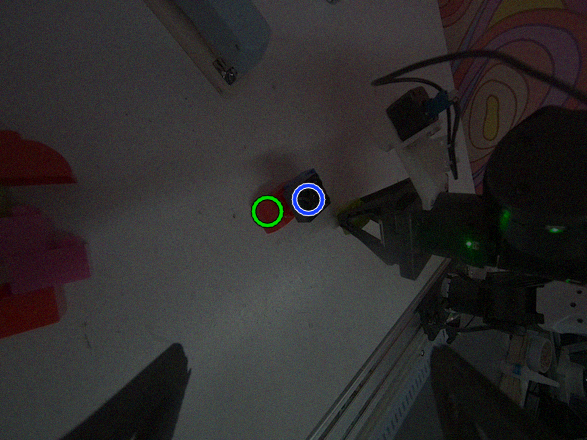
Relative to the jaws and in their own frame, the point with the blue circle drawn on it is 0.4 centimetres right, 0.2 centimetres up and 14.3 centimetres forward.
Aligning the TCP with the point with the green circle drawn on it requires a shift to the left.
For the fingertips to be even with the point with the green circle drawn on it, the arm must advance 15.7 centimetres.
